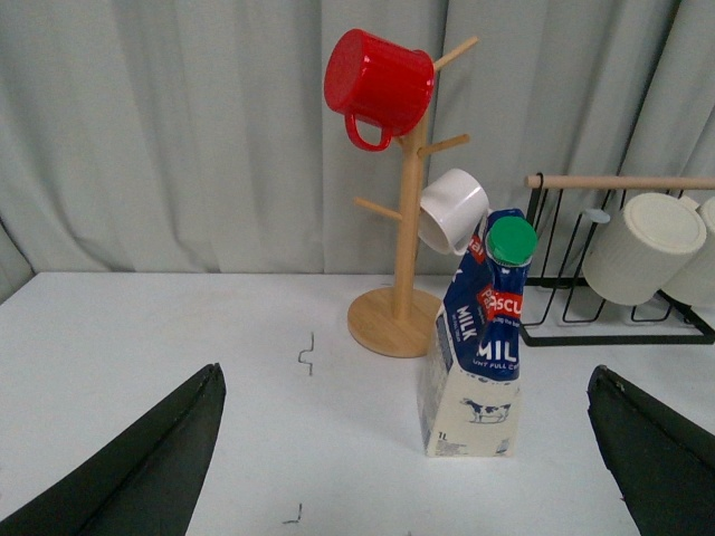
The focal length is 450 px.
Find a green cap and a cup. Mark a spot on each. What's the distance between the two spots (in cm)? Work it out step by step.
Green cap: at (512, 237), depth ≈ 28.3 cm
Cup: at (378, 84), depth ≈ 34.7 cm
Difference in the image plane ≈ 14.9 cm
Depth difference = 34.7 - 28.3 = 6.4 cm
Total distance = √(difference in the image plane² + depth difference²) = √(14.9² + 6.4²) = 16.2 cm
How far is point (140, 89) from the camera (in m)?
0.469
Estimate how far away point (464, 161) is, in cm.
52.1
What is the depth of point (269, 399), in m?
0.436
